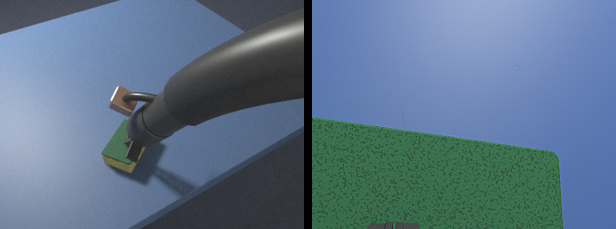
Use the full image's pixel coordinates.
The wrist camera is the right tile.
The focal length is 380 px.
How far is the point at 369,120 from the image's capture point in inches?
6.44

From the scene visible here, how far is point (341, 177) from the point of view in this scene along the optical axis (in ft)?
0.39

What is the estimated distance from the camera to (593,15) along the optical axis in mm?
221

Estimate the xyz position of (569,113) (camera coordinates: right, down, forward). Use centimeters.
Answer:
(5.2, -0.1, 19.1)

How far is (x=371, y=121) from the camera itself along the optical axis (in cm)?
16.4

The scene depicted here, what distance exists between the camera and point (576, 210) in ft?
0.56

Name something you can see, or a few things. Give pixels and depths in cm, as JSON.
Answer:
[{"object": "sponge", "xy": [394, 178], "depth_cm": 12.2}]

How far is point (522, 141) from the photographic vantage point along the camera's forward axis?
17.9 centimetres

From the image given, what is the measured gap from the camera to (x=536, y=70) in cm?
19.6

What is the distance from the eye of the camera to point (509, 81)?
190 mm

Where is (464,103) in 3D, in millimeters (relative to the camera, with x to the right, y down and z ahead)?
(0, -5, 179)
